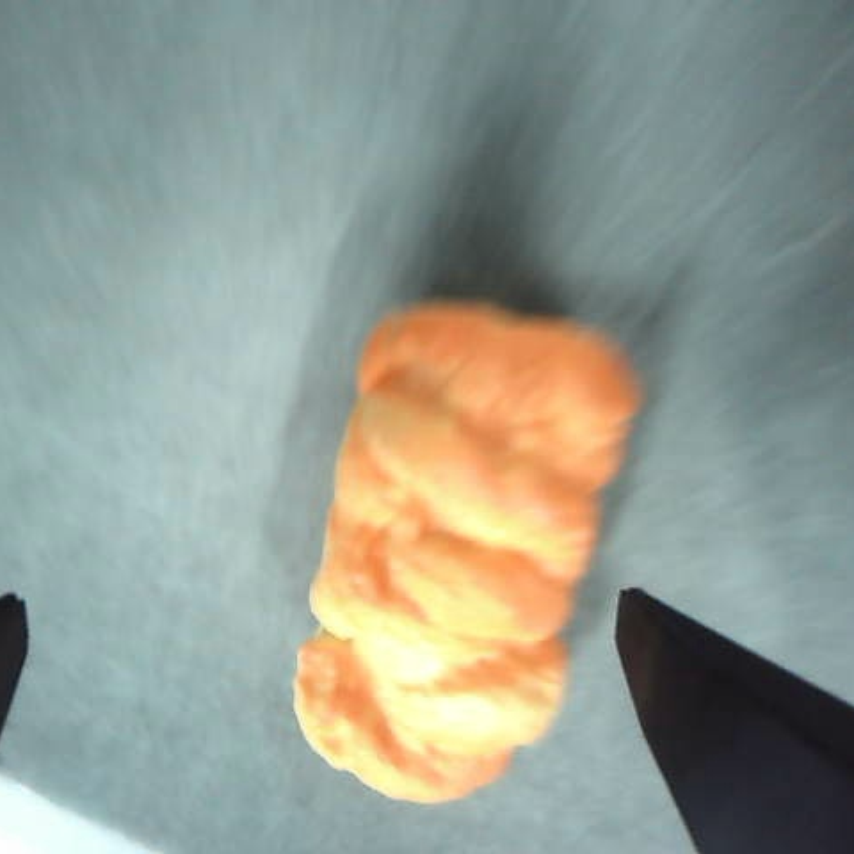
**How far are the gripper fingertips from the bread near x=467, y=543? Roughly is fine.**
4 centimeters

